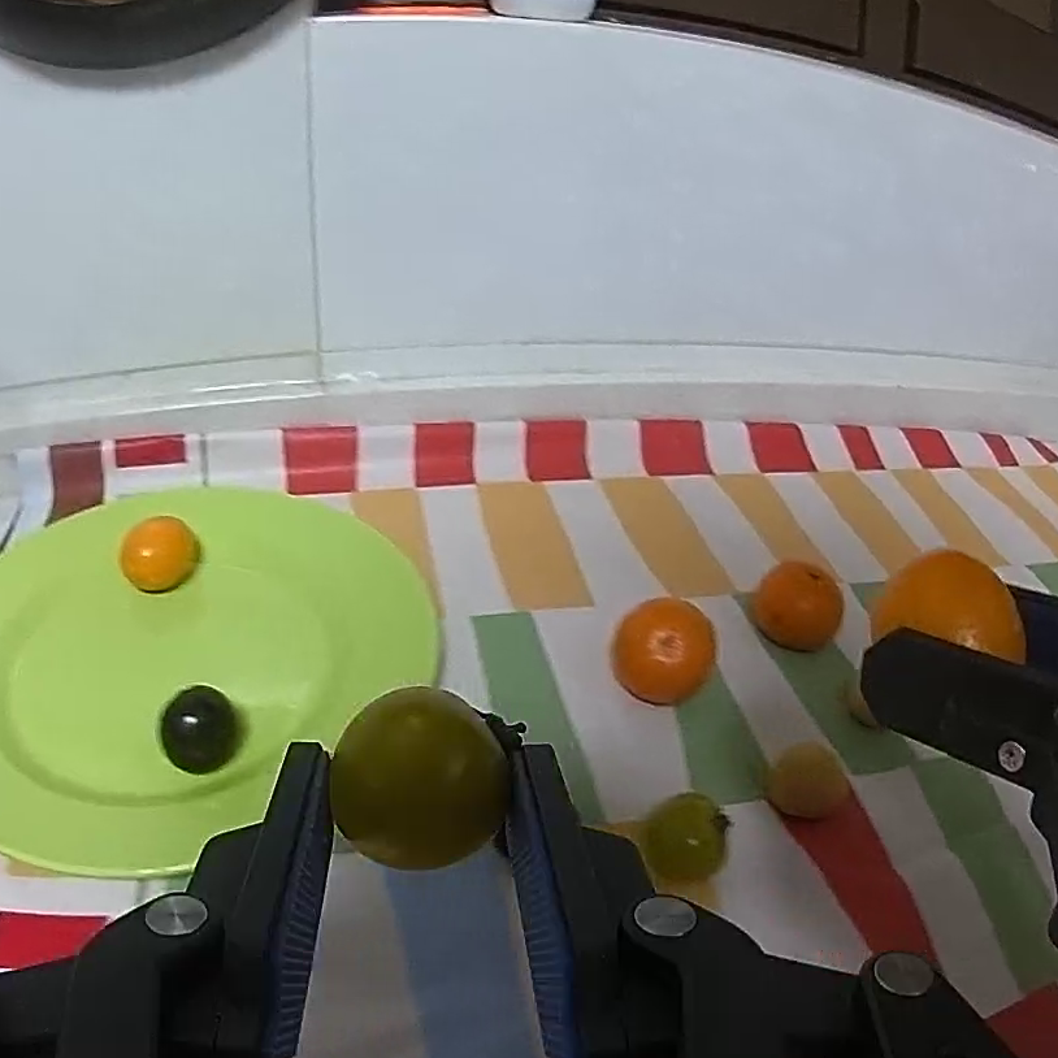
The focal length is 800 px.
> How wide is the dark round fruit at 200,728 from the gripper's point of view? Use cm.
2.9 cm
> Hey, how wide's the yellow-green fruit at 416,781? Use cm.
2.6 cm
> Which one is less deep in the scene, the yellow-green fruit at 416,781 or the dark round fruit at 200,728?
The yellow-green fruit
> What's the z-distance of the green plate from the camera? Use cm.
29.9 cm
